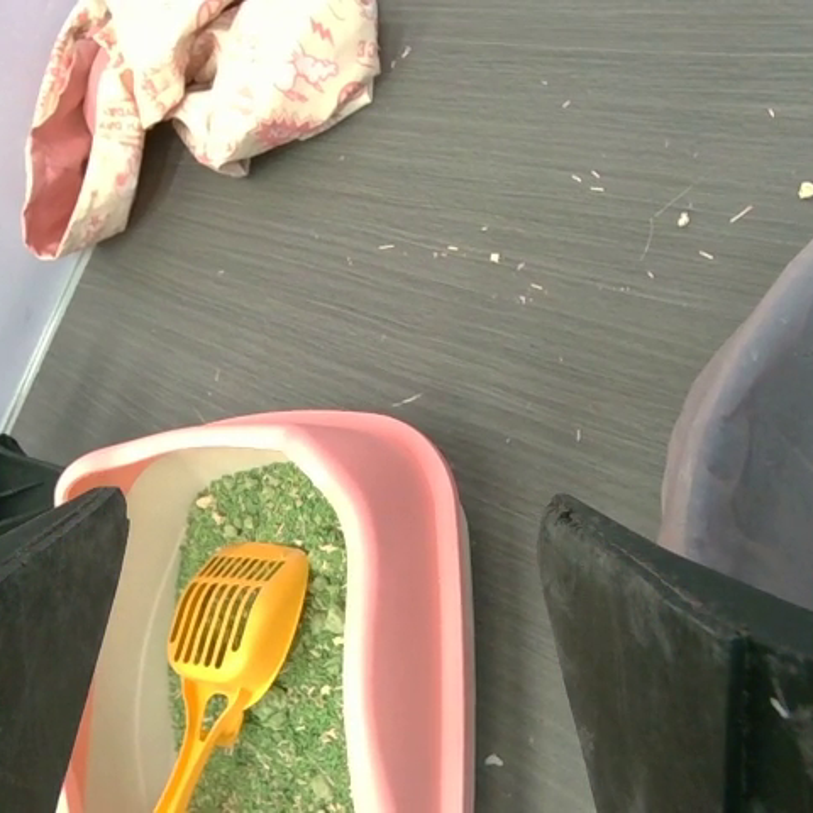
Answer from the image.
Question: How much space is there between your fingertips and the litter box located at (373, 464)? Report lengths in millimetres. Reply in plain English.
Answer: roughly 241mm

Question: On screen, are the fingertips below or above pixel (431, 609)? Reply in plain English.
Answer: In the image, the fingertips are above pixel (431, 609).

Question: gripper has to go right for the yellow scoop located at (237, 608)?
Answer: nope

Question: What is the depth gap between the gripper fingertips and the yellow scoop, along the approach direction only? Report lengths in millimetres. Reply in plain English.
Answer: I'd say 129mm.

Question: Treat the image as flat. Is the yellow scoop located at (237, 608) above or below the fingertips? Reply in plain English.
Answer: The yellow scoop located at (237, 608) appears below the fingertips in the image.

